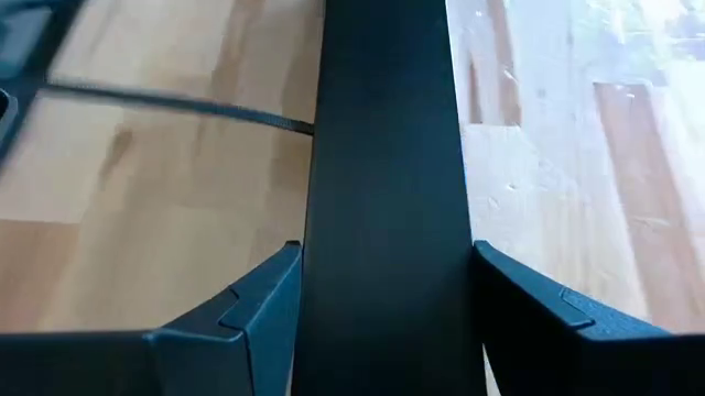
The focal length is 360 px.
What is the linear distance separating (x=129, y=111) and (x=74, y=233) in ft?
0.237

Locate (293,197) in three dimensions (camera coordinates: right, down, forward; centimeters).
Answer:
(-2.9, -0.1, 17.8)

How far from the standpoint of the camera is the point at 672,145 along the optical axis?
190 millimetres

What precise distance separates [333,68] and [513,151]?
114mm

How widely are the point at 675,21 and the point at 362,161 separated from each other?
0.833 feet

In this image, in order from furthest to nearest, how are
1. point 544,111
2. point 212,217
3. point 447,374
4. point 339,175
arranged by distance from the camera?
point 544,111 → point 212,217 → point 339,175 → point 447,374

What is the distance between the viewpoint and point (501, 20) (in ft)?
0.742

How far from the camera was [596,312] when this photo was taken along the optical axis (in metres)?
0.065

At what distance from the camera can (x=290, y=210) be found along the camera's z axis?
176 millimetres

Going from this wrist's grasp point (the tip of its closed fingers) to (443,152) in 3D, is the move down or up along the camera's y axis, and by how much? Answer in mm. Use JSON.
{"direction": "up", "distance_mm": 33}

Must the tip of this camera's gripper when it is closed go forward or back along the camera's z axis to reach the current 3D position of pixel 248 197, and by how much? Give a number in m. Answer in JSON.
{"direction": "forward", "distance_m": 0.069}

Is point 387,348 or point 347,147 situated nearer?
point 387,348

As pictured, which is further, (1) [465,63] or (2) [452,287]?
(1) [465,63]

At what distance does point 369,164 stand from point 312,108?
10.3 centimetres

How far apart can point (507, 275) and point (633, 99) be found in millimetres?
189

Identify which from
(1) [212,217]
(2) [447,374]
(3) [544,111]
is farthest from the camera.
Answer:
(3) [544,111]

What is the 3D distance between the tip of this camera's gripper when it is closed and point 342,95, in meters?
0.056

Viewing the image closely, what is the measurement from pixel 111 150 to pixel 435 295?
0.185 metres

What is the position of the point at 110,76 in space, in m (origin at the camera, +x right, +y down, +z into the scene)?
(-0.142, -0.072, 0.209)

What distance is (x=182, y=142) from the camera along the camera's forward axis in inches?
7.52

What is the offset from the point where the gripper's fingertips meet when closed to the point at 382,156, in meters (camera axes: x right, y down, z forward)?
(-0.001, -0.031, 0.001)

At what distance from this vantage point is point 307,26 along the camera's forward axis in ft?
0.735

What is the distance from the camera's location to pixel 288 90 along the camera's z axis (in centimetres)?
20.5

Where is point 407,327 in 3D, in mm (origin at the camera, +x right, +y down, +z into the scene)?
(14, 33, 91)

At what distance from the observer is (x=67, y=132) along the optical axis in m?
0.193

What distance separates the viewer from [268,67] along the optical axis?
0.211 metres

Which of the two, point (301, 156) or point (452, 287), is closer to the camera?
point (452, 287)
